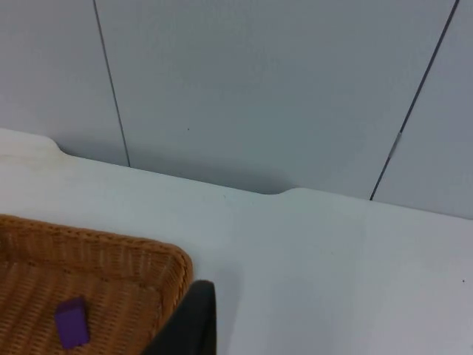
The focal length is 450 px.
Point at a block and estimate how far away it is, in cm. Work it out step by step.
Position in the image: (72, 322)
Endpoints: (56, 324), (86, 321)
Size in pixels = √((86 - 56)² + (324 - 321)²) = 30 px
True size ≈ 3.3 cm
Distance = focal length × true size / size in pixels = 450 × 3.3 / 30 = 49.5 cm
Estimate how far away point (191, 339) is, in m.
0.083
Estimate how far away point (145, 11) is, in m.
0.544
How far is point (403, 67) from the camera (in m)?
0.517
